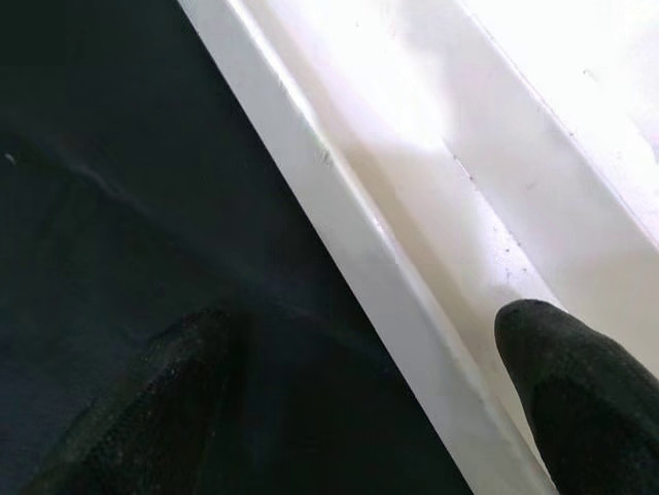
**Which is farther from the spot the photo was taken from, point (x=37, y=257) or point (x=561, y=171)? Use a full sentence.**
Of point (x=37, y=257) and point (x=561, y=171), the one with the larger depth is point (x=561, y=171).

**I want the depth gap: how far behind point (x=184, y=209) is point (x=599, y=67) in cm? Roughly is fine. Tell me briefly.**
The range offset of point (x=599, y=67) beyond point (x=184, y=209) is 4cm.

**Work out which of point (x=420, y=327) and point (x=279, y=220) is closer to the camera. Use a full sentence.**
When point (x=420, y=327) and point (x=279, y=220) are compared by distance to the camera, the closer is point (x=420, y=327).

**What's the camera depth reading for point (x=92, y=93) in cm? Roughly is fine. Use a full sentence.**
Relative to the camera, point (x=92, y=93) sits at a depth of 12cm.

